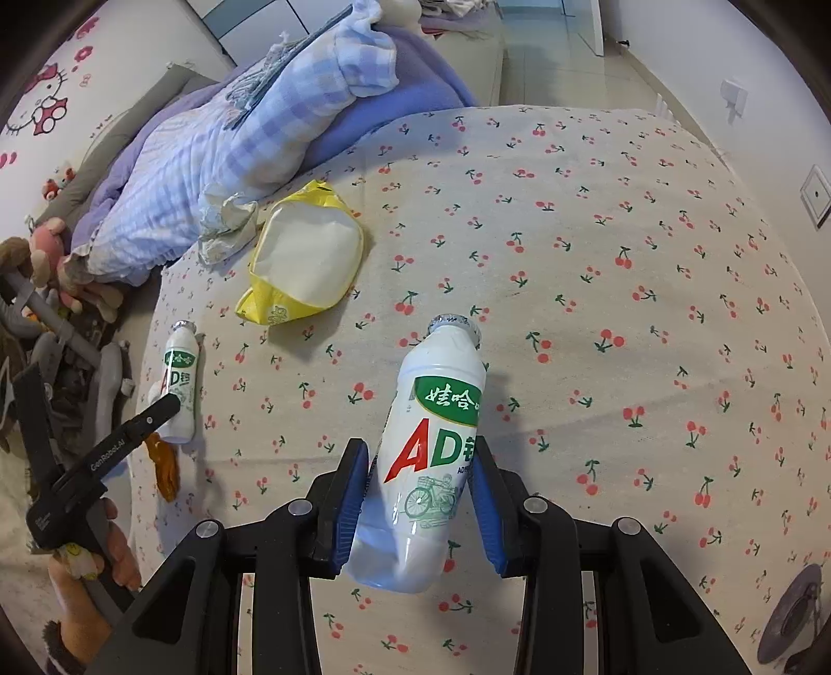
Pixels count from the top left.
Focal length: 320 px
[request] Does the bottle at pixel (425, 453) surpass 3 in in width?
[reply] nope
